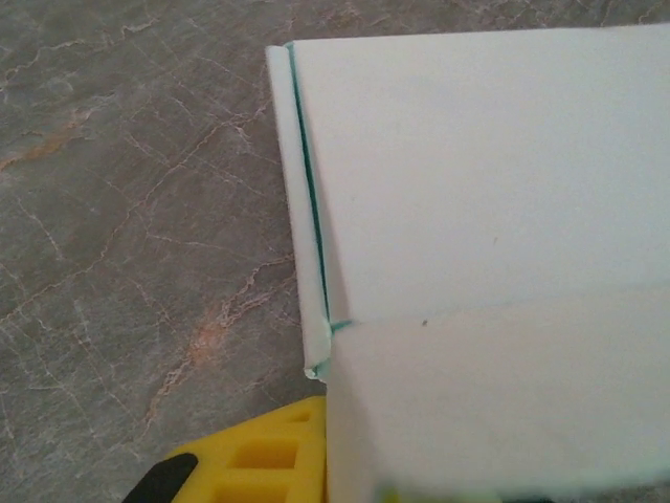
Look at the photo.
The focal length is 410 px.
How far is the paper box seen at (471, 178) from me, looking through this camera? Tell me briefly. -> Roughly 10.5 centimeters from the viewpoint.
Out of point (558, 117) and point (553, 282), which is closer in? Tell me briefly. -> Closer: point (553, 282)
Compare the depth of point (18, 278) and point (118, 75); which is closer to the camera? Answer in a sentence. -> I'd say point (18, 278).
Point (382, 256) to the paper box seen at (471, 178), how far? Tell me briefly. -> approx 3.5 centimeters
